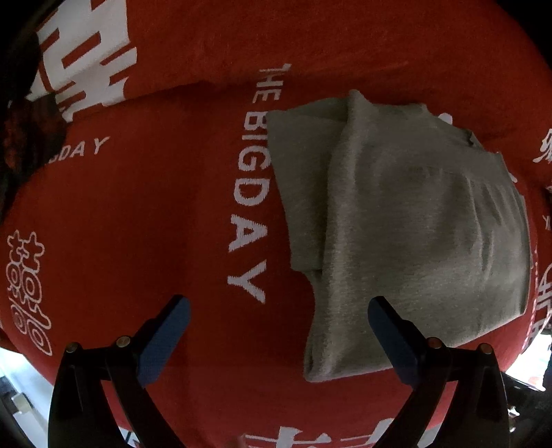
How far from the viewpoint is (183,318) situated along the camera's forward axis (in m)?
0.10

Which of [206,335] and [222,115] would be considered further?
[222,115]

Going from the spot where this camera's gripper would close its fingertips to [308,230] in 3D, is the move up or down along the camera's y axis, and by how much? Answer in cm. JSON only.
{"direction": "up", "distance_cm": 3.8}

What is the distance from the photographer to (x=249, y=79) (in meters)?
0.20

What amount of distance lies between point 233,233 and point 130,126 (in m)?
0.19

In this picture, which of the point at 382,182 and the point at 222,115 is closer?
the point at 382,182

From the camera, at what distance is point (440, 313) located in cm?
15.0

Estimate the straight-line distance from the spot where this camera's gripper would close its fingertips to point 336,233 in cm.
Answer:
5.8

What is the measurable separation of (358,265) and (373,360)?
0.272 feet

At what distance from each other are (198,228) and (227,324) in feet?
0.30

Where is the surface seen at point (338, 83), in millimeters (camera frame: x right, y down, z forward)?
(73, -181, 203)

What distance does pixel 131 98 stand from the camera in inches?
7.10

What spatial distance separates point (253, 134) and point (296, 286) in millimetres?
156

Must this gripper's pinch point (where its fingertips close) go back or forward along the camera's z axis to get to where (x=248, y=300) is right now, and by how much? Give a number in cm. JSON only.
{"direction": "forward", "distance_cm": 4.2}

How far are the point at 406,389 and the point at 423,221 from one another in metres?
0.18

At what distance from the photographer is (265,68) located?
6.97 inches

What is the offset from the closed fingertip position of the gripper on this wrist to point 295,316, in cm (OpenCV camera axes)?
(1.5, 3.3, 3.7)

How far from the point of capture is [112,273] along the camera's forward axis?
164mm

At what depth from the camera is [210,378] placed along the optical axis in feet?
0.53

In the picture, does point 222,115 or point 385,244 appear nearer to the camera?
point 385,244

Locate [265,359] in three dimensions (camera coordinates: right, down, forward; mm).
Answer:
(-10, 108, 162)

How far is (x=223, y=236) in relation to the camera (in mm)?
186

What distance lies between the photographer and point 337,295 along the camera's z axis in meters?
0.14

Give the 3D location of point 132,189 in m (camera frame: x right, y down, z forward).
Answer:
(-0.150, -0.047, 0.182)

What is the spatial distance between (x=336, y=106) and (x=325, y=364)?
24.0 cm
